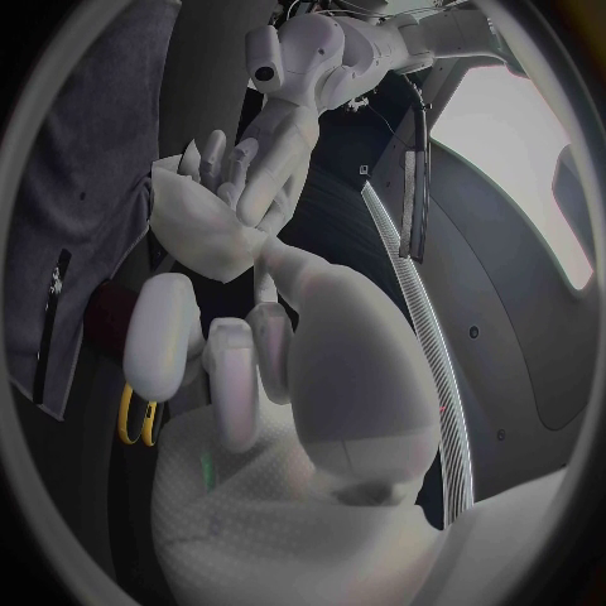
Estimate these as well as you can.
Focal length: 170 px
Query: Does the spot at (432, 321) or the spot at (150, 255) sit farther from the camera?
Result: the spot at (432, 321)
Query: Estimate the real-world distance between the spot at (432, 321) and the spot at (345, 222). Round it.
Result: 3 feet
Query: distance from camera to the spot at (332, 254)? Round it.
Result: 4 feet
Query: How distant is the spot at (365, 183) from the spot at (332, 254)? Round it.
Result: 5 feet
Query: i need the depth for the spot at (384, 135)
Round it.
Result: 5 feet
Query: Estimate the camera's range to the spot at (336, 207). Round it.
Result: 5 feet
